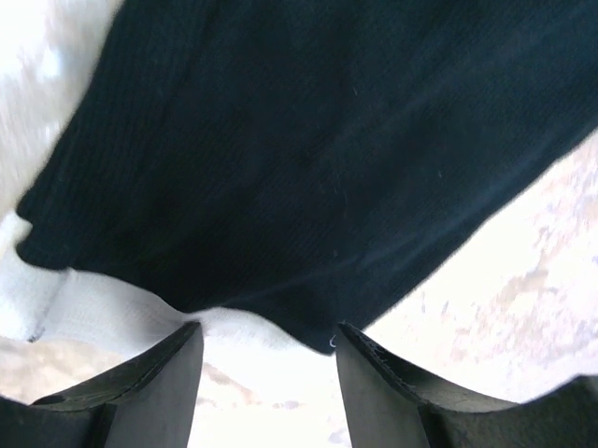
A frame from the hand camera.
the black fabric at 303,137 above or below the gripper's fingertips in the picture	above
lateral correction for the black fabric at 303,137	right
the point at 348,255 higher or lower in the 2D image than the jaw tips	higher
